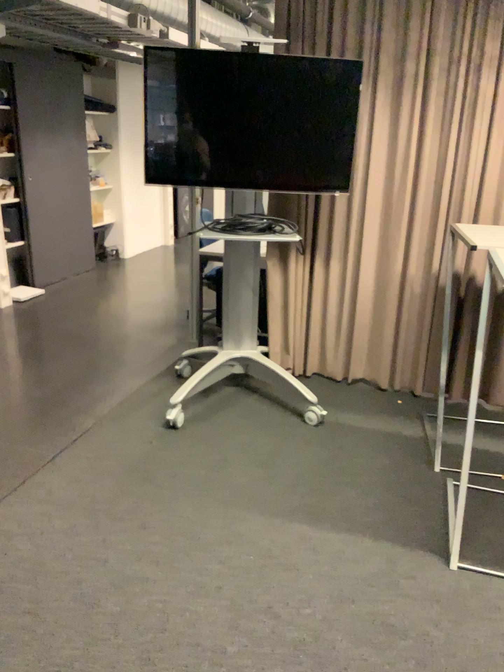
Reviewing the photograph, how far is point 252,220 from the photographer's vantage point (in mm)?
3004

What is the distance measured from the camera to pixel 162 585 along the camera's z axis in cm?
197

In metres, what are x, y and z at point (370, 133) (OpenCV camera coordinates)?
(0.67, -1.10, 3.17)

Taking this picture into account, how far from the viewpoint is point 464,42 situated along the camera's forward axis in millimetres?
2848

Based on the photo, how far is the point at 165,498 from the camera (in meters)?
2.43

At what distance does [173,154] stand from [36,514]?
6.01 feet

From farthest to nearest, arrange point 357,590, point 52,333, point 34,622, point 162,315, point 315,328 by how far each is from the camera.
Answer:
point 162,315
point 52,333
point 315,328
point 357,590
point 34,622

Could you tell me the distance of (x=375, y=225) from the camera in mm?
3301

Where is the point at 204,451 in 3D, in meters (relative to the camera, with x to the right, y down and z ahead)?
(-0.23, 0.61, 2.80)

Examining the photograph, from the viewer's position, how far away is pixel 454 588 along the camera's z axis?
6.56 feet

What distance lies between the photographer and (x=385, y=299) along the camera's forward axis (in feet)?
11.1

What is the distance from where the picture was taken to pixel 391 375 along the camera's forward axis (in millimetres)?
3502

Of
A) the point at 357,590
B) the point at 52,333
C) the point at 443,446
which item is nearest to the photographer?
the point at 357,590

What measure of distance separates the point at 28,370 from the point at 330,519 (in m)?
2.27

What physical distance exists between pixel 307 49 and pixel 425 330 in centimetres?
173

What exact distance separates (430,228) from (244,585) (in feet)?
7.20

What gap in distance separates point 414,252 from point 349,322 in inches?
22.9

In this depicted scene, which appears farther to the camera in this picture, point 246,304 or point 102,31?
point 102,31

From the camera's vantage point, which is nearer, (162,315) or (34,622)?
(34,622)

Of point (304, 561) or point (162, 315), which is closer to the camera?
point (304, 561)

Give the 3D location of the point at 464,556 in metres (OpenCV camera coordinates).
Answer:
(0.81, 0.87, 2.14)

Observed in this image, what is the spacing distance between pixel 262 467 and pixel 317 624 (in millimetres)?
923

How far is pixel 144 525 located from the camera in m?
2.26
